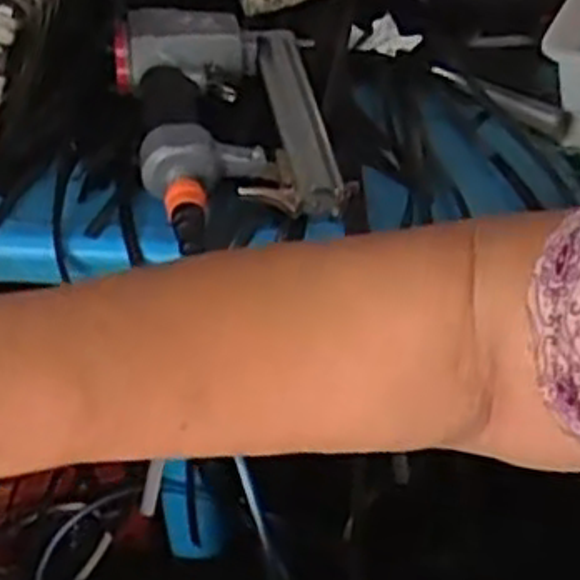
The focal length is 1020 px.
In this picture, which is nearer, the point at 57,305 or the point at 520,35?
the point at 57,305

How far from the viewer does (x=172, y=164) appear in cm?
69.5

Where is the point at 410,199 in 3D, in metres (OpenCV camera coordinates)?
(0.086, -0.065, 0.726)

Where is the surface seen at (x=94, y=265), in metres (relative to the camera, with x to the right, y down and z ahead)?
(-0.134, -0.016, 0.694)

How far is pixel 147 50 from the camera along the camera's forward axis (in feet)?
2.58

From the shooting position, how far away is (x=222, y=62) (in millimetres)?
805

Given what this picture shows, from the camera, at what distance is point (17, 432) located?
30.7cm

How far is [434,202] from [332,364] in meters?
0.38

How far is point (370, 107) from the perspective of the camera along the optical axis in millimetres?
806

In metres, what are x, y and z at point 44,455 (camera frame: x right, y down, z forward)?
(-0.075, 0.051, 0.316)

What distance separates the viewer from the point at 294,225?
69.3cm

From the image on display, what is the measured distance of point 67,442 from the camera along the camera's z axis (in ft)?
1.04

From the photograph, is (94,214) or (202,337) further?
(94,214)

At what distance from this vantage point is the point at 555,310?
1.097 ft

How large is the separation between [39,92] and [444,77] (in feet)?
1.09

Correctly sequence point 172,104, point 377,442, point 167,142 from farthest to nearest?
point 172,104 > point 167,142 > point 377,442

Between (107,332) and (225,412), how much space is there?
1.91 inches

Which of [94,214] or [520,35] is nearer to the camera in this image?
[94,214]

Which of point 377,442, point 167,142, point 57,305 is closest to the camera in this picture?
point 57,305

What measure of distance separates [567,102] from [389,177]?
14.5 centimetres

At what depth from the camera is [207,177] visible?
0.70 metres

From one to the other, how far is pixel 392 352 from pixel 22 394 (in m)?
0.13

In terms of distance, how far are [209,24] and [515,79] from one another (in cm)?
24.9
